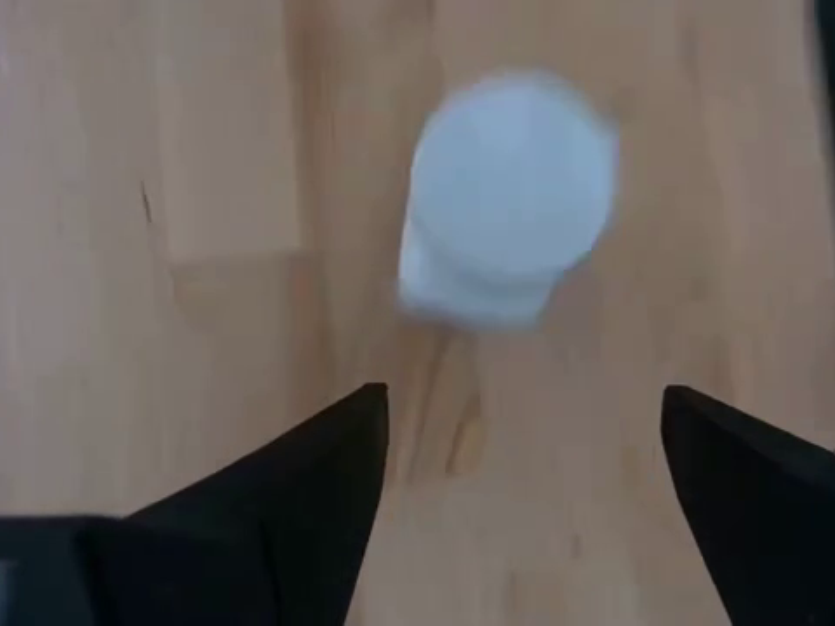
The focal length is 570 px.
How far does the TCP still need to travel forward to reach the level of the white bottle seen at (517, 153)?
14 millimeters
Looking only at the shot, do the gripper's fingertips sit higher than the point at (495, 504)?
yes
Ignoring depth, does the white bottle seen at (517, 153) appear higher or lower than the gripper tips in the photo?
higher
